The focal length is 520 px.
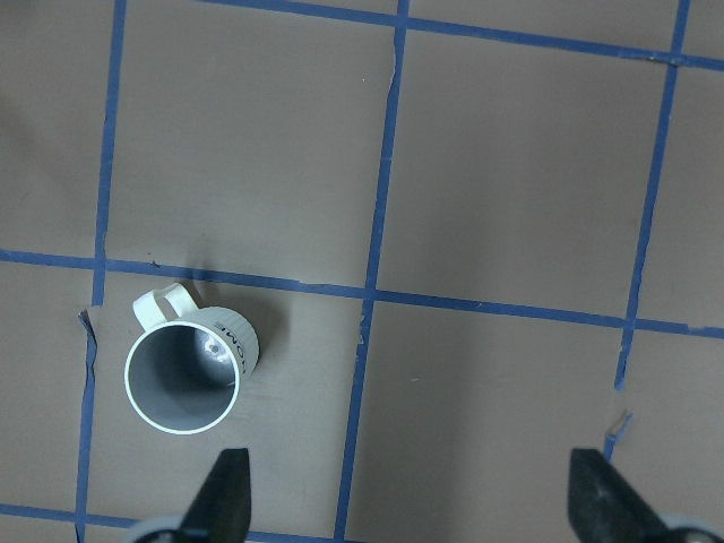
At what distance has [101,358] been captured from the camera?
0.468 m

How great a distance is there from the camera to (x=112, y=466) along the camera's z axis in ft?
1.563

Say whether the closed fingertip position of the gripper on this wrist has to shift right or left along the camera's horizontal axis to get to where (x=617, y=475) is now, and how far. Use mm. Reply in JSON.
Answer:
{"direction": "right", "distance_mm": 49}

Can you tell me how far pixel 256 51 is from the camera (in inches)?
17.60

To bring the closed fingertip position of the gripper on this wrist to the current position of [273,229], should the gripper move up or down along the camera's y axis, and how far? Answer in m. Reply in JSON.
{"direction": "up", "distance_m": 0.095}

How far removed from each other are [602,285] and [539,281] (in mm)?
59

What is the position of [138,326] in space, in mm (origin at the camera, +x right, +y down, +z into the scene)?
(-204, 50, 467)

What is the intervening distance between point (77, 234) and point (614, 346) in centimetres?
49.2

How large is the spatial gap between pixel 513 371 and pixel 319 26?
34.9 cm

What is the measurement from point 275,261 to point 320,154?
10.2 cm

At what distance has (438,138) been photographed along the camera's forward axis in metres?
0.458

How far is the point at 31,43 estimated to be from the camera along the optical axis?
1.446 ft

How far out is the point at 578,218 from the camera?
46.9cm

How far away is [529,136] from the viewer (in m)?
0.461

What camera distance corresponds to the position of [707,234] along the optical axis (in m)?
0.474

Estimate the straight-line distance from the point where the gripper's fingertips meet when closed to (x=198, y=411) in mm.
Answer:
297

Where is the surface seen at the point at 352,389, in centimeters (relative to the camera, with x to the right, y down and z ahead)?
(-1.3, 10.8, 47.6)

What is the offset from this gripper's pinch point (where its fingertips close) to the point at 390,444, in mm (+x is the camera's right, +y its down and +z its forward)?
(10, 101, 321)

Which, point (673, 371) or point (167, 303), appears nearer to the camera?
point (167, 303)

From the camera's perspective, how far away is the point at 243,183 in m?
0.457

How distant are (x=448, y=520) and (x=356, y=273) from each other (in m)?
0.249

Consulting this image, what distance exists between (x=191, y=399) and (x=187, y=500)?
0.387 ft

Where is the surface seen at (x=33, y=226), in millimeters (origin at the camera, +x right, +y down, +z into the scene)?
(-291, -38, 455)
